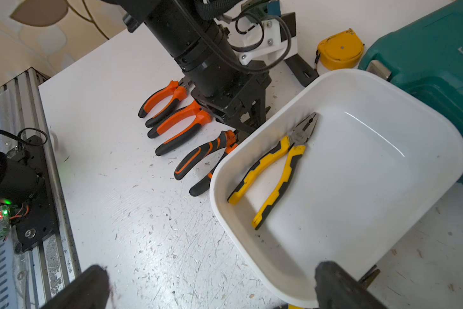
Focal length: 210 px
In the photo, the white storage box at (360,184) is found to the right of the gripper.
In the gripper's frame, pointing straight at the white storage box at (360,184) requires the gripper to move down.
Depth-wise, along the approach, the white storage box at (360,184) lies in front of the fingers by 17 cm.
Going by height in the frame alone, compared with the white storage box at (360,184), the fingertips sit lower.
